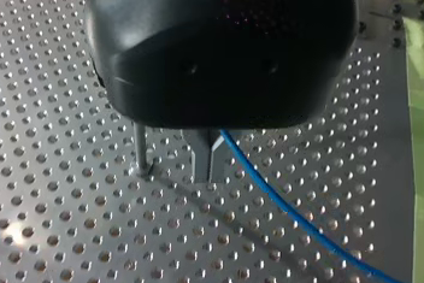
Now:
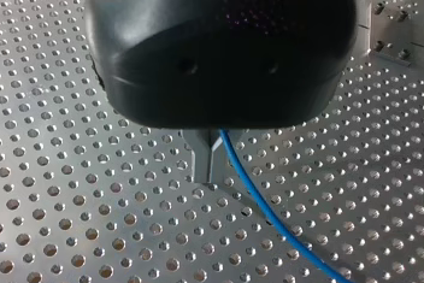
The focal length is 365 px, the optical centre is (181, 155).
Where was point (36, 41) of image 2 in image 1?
[28, 42]
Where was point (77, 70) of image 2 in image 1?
[69, 68]
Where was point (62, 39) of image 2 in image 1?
[52, 38]
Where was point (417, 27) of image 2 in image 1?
out of view
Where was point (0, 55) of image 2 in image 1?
out of view
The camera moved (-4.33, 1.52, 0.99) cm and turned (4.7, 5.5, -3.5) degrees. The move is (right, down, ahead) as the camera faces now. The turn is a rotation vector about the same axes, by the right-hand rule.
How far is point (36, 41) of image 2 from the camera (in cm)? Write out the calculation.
Same point in image 1: (28, 42)
Lens distortion: small
Without the rotation = (28, 42) rotated by (-4.7, -5.5, 3.5) degrees = (-4, 59)
Shift in x = -4 - 36 = -40 px
Pixels from centre = -4 - 181 = -185 px
Depth = (focal length * move right - pixels from centre * move ahead) / shift = (365 * (-4.33) - (-185) * 0.99) / (-40) = (-1580.45 - (-183.15)) / (-40) = -1397.3 / (-40) = 34.9 cm
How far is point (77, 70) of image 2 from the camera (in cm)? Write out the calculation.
Same point in image 1: (69, 68)
Lens distortion: small
Without the rotation = (69, 68) rotated by (-4.7, -5.5, 3.5) degrees = (36, 89)
Shift in x = 36 - 77 = -41 px
Pixels from centre = 36 - 181 = -145 px
Depth = (focal length * move right - pixels from centre * move ahead) / shift = (365 * (-4.33) - (-145) * 0.99) / (-41) = (-1580.45 - (-143.55)) / (-41) = -1436.9 / (-41) = 35.0 cm
